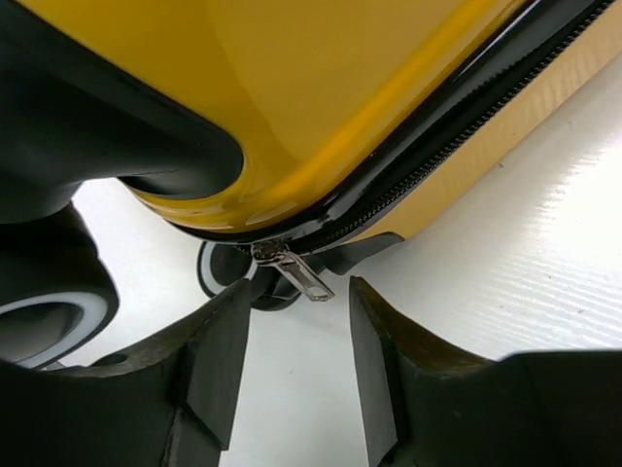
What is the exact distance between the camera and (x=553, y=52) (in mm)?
109

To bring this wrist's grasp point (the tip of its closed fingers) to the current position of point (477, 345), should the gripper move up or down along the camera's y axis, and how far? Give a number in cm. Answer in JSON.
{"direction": "down", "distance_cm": 3.9}

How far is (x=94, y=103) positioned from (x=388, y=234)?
155mm

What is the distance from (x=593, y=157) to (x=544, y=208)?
0.035 meters

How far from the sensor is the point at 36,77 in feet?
0.215

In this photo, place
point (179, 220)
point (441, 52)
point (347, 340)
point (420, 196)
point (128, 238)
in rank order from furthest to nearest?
point (128, 238) → point (347, 340) → point (420, 196) → point (179, 220) → point (441, 52)

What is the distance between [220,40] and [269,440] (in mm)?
244

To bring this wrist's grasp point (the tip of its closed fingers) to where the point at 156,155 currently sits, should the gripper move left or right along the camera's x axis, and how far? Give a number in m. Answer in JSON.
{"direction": "left", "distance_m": 0.030}

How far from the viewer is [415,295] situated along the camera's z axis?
0.726 feet

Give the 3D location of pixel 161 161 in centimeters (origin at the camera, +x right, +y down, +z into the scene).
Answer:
(-3.5, -1.7, 8.9)

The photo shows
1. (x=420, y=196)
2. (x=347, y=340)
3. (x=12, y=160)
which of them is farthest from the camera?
(x=347, y=340)

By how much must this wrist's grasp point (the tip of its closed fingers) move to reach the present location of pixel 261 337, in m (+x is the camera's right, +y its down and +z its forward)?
(-0.030, 0.050, 0.113)

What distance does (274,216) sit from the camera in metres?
0.126

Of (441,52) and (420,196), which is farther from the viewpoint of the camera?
(420,196)

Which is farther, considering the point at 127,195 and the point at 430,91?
the point at 127,195

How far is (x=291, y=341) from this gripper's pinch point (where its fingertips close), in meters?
0.115

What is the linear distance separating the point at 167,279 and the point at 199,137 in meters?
0.245

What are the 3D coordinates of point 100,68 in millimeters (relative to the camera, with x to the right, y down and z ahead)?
(-38, -30, 68)

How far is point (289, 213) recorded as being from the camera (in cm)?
12.7

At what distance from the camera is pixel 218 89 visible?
8.2cm

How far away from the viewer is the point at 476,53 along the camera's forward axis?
0.105 m

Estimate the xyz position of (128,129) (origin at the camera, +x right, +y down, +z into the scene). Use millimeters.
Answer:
(-39, -22, 80)

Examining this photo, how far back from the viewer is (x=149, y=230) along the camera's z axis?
0.327 metres

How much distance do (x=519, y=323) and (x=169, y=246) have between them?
25.5 cm

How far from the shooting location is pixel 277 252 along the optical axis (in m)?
0.145

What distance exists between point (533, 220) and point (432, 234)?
0.052 metres
